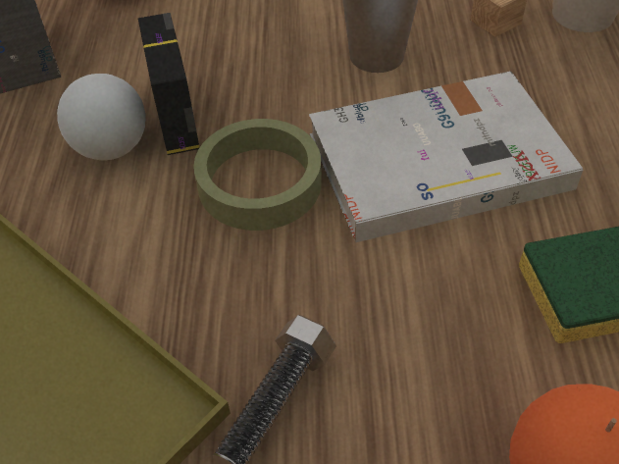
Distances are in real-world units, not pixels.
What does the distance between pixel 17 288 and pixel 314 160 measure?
23.0 centimetres

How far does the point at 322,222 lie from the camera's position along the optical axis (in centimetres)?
55.3

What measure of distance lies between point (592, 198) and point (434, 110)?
0.450 feet

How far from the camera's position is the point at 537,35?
0.691m

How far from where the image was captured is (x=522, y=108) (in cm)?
59.5

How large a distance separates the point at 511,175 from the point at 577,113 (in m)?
0.118

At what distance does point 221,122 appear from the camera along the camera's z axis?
62.7cm

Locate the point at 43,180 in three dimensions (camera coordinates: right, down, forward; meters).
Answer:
(-0.209, -0.041, 0.588)

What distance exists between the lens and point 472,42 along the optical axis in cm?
68.7

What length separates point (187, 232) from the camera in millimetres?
550

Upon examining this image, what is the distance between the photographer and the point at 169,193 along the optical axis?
575mm

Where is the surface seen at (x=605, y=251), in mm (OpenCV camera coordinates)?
(196, 13, 498)

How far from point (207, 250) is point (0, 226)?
158 mm

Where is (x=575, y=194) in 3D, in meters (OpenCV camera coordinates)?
(0.199, -0.028, 0.564)

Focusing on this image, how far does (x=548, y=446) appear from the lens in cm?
37.0

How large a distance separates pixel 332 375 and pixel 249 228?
0.134 metres

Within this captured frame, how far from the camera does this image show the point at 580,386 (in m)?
0.394
